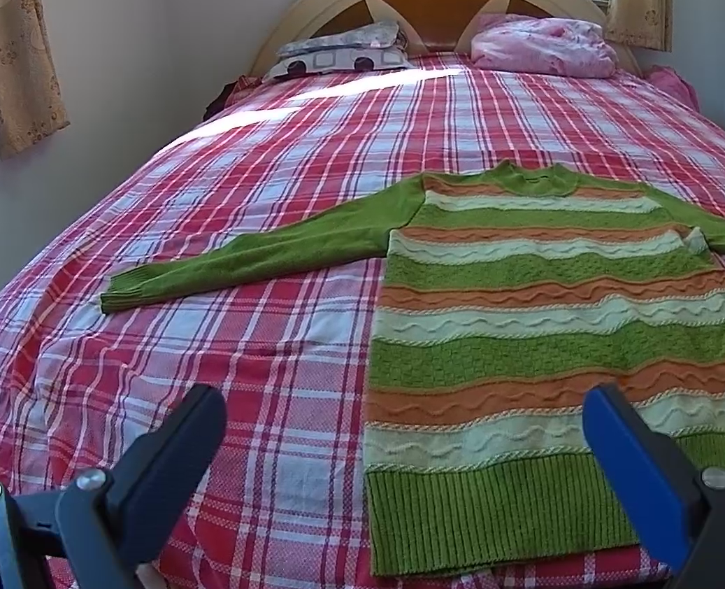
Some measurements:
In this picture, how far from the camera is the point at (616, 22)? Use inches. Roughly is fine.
54 in.
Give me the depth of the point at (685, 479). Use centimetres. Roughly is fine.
6 cm.
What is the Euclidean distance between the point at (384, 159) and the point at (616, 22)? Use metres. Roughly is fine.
1.62 m.
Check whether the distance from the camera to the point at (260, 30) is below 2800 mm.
Yes.
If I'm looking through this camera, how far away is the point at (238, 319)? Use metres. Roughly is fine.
0.43 m.
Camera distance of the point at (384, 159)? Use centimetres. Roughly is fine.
71 cm.
